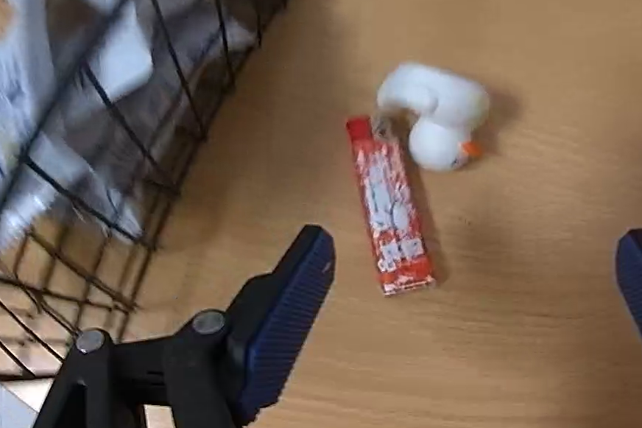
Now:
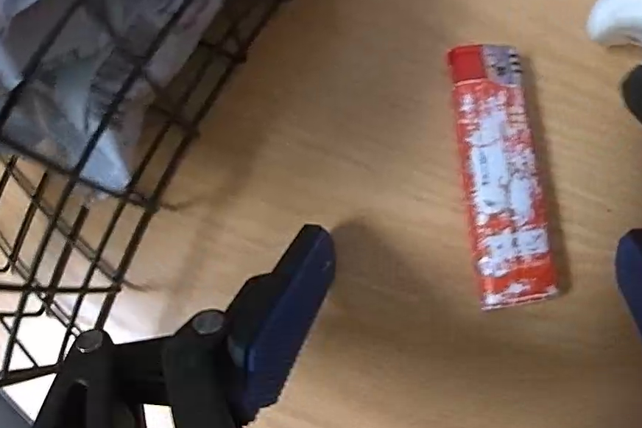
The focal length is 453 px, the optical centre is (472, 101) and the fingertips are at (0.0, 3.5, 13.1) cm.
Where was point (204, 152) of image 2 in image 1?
[184, 208]
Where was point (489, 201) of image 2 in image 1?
[380, 222]
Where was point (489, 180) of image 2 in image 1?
[378, 208]
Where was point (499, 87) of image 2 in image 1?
[381, 144]
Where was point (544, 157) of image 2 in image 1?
[418, 189]
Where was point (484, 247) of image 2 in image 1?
[379, 253]
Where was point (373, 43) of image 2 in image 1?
[294, 120]
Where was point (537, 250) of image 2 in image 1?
[415, 252]
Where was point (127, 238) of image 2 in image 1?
[135, 273]
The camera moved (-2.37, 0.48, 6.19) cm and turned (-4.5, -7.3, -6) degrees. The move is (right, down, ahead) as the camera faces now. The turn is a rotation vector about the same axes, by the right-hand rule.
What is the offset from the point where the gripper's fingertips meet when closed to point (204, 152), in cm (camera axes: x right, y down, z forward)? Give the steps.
Same point in image 1: (184, 208)
Lens distortion: too large to triangulate
Depth by eye: about 12.8 cm
Right of the camera: about -8.7 cm
Down from the camera: about 1.7 cm
Offset = (right, down, depth) - fingertips = (-8.7, 1.7, 12.8) - (0.0, 3.5, 13.1) = (-8.7, -1.8, -0.3) cm
Between the fingers? no
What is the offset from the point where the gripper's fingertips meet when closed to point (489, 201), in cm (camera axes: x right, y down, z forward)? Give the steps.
Same point in image 1: (380, 222)
Lens distortion: too large to triangulate
Depth by eye: about 12.3 cm
Right of the camera = (x - centre x) * depth / focal length = (489 - 472) * 12.3 / 453 = 0.5 cm
Down from the camera = (y - centre y) * depth / focal length = (201 - 101) * 12.3 / 453 = 2.7 cm
Offset = (right, down, depth) - fingertips = (0.5, 2.7, 12.3) - (0.0, 3.5, 13.1) = (0.5, -0.8, -0.8) cm
Between the fingers? yes
